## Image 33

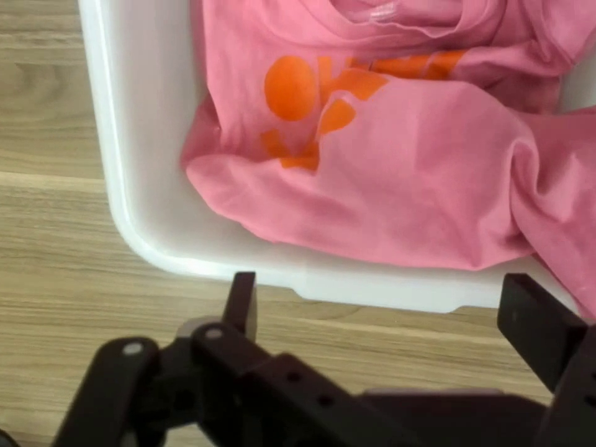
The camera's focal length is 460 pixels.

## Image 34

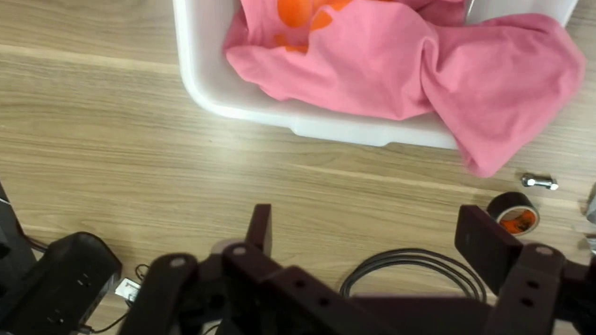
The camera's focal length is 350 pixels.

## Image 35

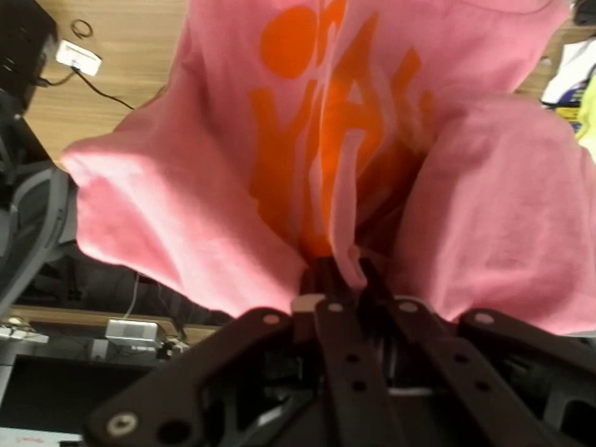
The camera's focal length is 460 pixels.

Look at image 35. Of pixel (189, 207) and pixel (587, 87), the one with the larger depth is pixel (587, 87).
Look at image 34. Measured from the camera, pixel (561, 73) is 0.229 meters away.
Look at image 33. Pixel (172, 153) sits 0.255 meters from the camera.
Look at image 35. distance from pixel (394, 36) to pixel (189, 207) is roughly 0.104 meters
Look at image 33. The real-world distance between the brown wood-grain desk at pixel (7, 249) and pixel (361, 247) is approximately 0.303 meters.
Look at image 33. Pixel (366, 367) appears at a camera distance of 0.375 meters.
